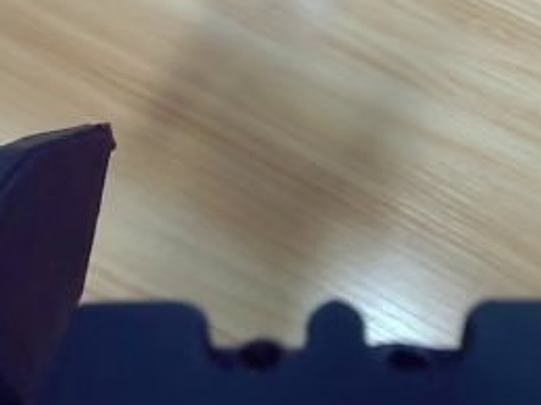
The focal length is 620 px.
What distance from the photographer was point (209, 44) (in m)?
0.28

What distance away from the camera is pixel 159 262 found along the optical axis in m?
0.28

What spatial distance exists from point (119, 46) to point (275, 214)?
0.10 m

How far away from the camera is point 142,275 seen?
10.97 inches

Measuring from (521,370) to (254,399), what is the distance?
2.2 centimetres

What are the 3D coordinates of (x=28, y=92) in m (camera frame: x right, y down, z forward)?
(-0.107, -0.050, 0.285)

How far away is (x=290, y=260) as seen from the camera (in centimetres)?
27.6

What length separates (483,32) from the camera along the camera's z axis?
276 mm

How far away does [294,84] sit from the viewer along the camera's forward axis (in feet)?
0.92

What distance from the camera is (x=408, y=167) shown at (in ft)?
0.90

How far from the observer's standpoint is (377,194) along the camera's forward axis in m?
0.28

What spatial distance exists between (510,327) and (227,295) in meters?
0.23

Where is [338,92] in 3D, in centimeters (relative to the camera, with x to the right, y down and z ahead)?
(3.1, -5.0, 27.8)

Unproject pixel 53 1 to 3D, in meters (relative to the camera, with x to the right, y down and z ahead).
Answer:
(-0.098, -0.092, 0.286)

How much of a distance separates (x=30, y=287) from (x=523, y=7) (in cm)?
25.9

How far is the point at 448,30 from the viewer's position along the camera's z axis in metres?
0.28
